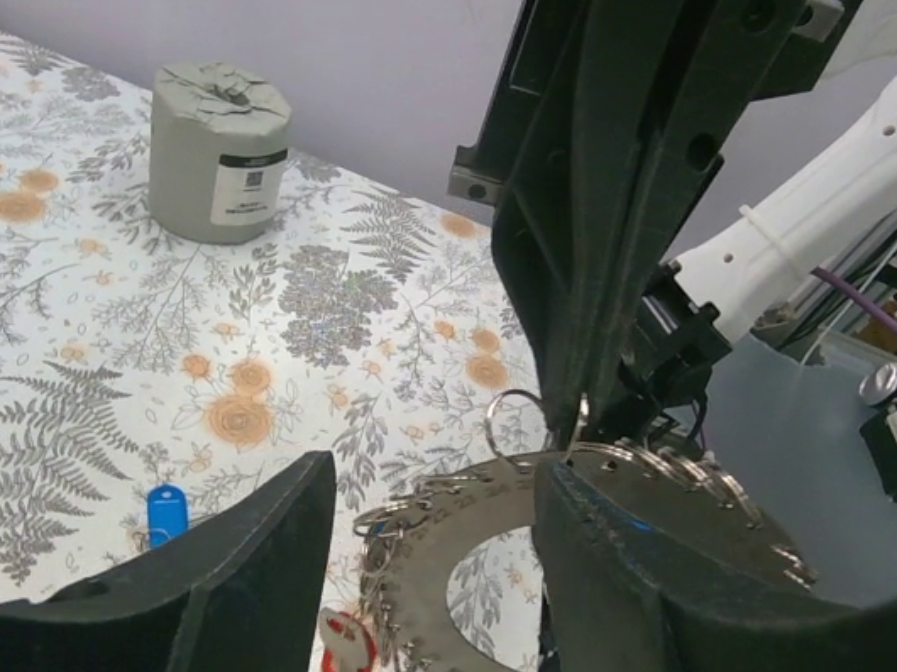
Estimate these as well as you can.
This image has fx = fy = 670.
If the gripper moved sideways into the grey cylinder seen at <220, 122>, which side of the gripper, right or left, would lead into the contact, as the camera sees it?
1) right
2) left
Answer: 2
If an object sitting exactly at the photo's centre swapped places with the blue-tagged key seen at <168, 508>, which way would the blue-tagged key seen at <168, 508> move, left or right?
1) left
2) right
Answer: 2
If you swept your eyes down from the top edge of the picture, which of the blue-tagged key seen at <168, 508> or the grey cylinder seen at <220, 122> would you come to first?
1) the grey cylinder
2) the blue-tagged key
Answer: 1
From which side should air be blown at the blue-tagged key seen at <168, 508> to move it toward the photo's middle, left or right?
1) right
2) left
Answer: 2
